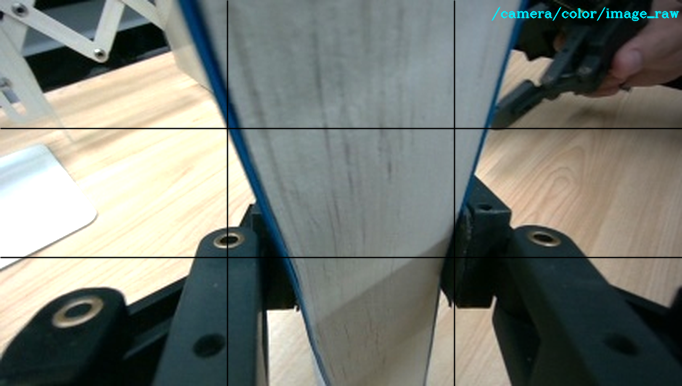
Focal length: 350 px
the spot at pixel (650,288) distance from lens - 20 cm
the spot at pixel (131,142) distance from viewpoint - 32 cm
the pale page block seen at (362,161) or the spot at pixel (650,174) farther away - the spot at pixel (650,174)
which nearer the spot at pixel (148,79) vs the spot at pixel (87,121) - the spot at pixel (87,121)
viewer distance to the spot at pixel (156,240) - 23 cm
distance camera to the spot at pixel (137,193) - 26 cm
